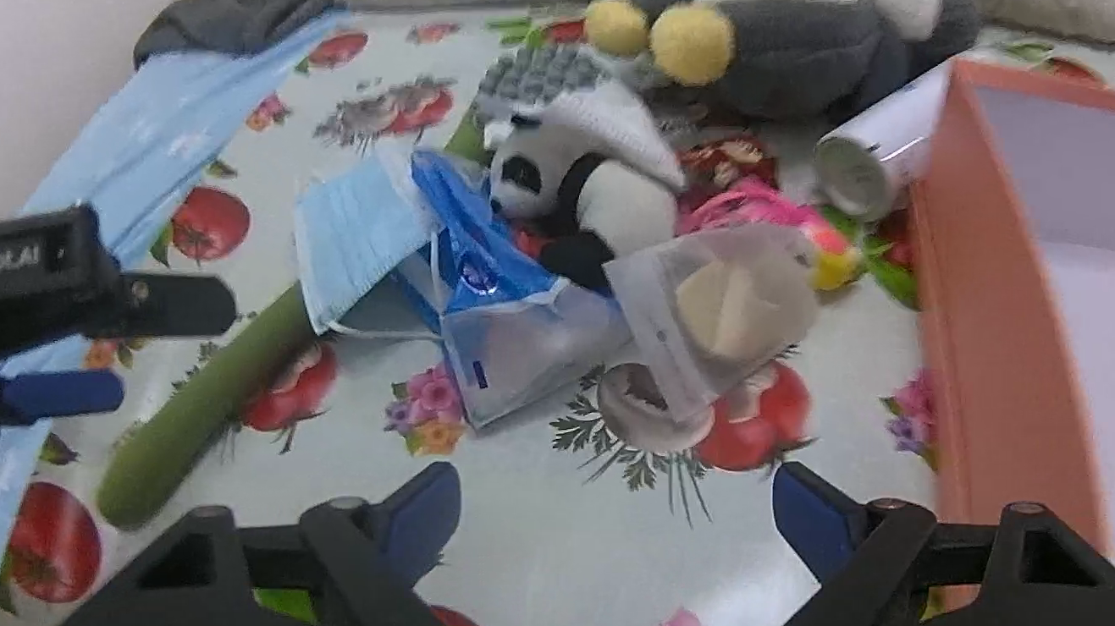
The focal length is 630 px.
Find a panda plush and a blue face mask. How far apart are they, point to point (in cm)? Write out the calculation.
Panda plush: pixel (586, 167), depth ≈ 32.3 cm
Blue face mask: pixel (360, 221), depth ≈ 35.3 cm
Difference across the image ≈ 13.9 cm
Depth difference = 35.3 − 32.3 = 3.0 cm
Total distance = √(difference across the image² + depth difference²) = √(13.9² + 3.0²) = 14.2 cm
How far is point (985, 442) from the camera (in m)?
0.214
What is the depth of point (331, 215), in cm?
38.5
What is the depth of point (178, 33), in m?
0.676
